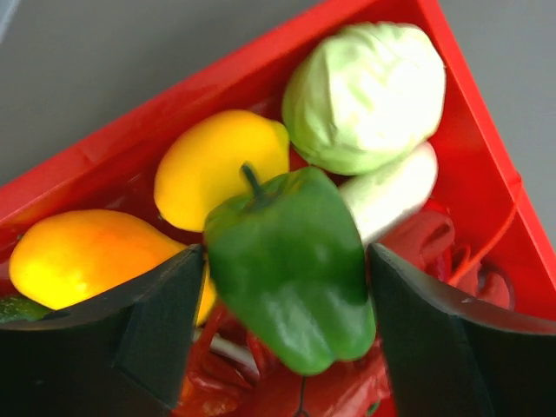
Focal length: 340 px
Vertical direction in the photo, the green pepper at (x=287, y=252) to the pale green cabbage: up.
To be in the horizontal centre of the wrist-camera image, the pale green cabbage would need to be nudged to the left.
